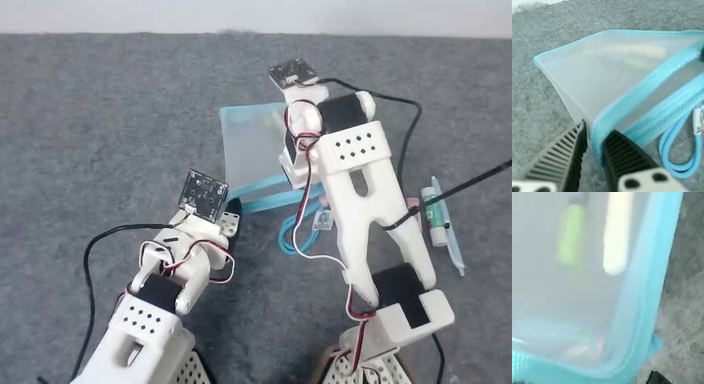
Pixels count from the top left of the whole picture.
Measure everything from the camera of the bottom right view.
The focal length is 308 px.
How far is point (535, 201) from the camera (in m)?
0.205
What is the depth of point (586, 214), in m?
0.202
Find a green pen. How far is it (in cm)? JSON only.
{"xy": [570, 234], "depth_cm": 20.0}
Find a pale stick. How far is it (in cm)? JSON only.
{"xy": [617, 220], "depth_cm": 20.2}
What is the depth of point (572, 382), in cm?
12.4
